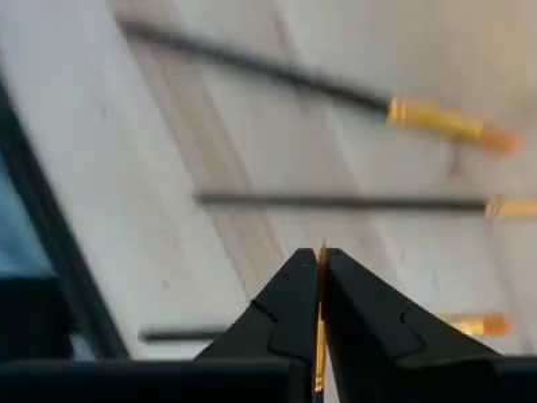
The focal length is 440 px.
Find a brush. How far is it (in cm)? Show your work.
Pixel: (418, 113)
Endpoints: (125, 34), (517, 143)
Span in the image = √((517 − 125)² + (143 − 34)²) = 407 px
Real span ≈ 17.7 cm
Depth = focal length × real span ÷ span in the image = 440 × 17.7 ÷ 407 = 19.1 cm
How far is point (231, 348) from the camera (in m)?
0.061
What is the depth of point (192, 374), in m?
0.035
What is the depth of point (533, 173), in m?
0.181
